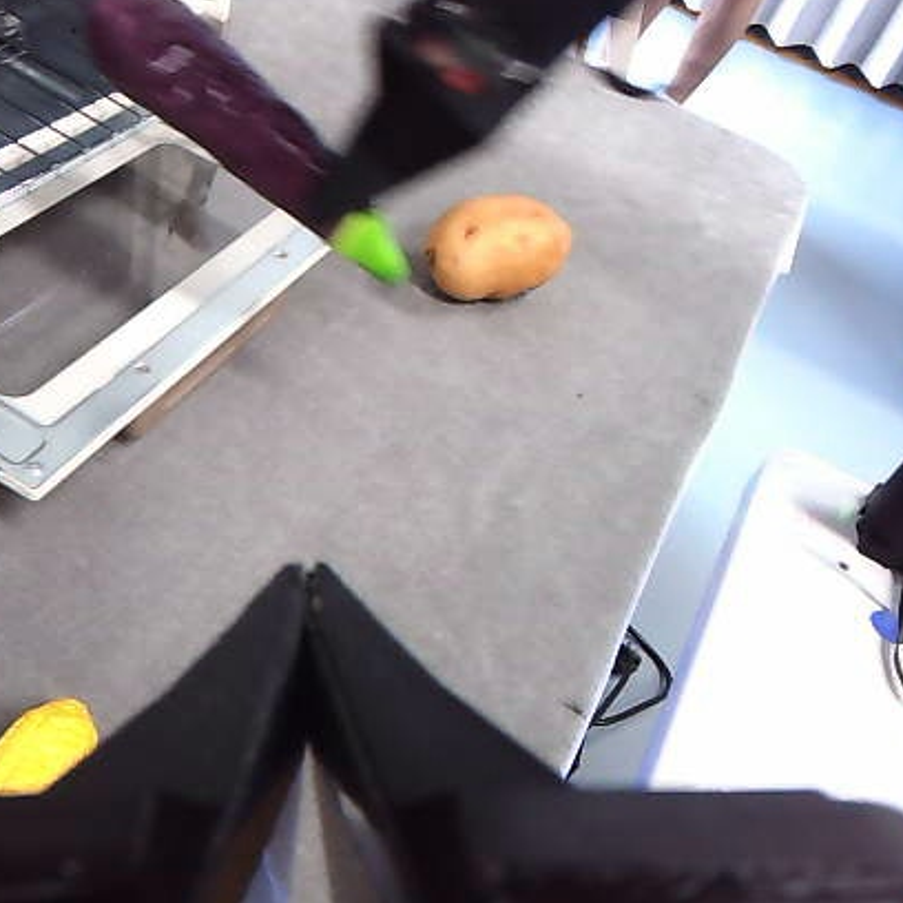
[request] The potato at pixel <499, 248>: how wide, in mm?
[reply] 63 millimeters
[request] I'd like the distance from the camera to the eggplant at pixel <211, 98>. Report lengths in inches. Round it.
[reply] 16 inches
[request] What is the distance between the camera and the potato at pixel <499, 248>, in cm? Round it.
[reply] 59 centimeters
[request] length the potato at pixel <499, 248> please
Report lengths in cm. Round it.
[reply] 9 centimeters
